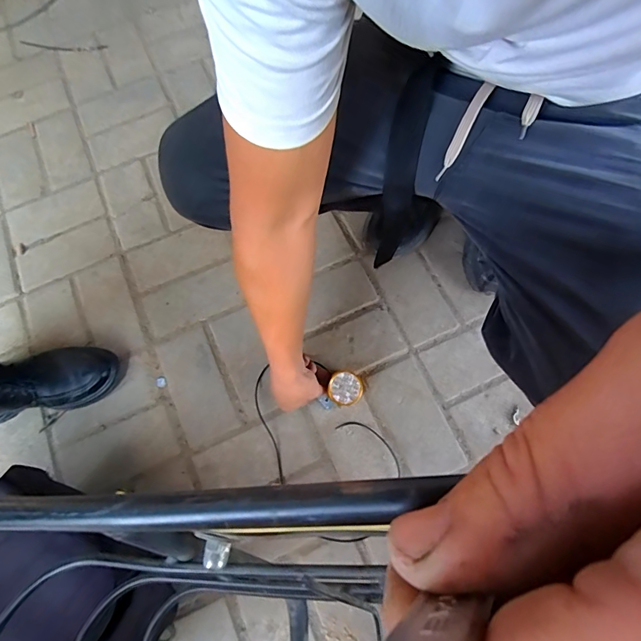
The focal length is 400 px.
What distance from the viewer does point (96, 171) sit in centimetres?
81.8

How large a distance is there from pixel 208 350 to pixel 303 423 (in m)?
0.208

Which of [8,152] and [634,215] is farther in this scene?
[8,152]

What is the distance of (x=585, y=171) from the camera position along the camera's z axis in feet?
1.134

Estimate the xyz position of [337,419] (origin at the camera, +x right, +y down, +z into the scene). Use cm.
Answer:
(2.8, 16.0, 64.7)

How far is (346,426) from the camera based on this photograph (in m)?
0.643

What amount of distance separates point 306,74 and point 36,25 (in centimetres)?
113.2

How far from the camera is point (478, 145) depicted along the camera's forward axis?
0.371 metres

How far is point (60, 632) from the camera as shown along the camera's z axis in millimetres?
389

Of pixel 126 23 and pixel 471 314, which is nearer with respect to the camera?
pixel 471 314

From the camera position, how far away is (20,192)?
2.660 ft

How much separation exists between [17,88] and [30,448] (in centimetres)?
78.4

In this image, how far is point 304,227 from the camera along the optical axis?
0.393 meters

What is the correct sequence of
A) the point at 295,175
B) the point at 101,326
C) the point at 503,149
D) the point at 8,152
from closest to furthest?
the point at 295,175
the point at 503,149
the point at 101,326
the point at 8,152

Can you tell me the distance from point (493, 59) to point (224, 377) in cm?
55.9

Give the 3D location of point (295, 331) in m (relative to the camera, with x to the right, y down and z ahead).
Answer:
(-0.030, 0.013, 0.486)

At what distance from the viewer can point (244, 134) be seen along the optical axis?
0.950ft

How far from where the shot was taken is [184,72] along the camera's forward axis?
2.927ft

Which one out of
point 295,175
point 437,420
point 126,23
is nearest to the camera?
point 295,175

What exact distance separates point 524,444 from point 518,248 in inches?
13.97

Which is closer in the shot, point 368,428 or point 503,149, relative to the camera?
point 503,149

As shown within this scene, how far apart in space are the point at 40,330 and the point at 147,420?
265 millimetres

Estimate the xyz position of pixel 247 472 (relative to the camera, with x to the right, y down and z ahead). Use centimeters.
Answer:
(-11.4, 23.7, 62.7)
